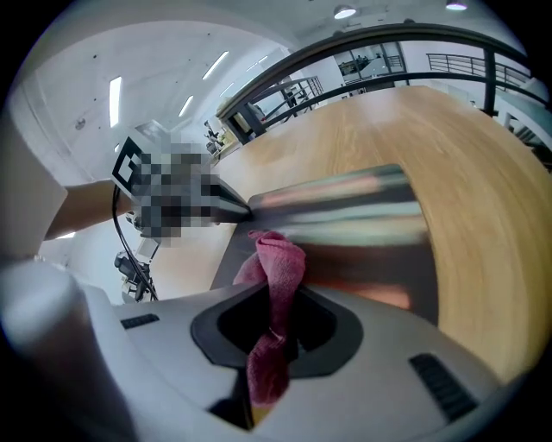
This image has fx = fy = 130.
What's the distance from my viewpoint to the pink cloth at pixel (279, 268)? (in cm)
About 9.3 cm
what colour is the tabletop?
it's a light wood brown.
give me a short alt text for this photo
wrist camera view of a gripper holding a cloth over a table
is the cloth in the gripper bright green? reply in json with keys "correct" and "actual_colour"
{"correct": false, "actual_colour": "dark pink"}
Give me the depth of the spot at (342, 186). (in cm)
About 14.5 cm
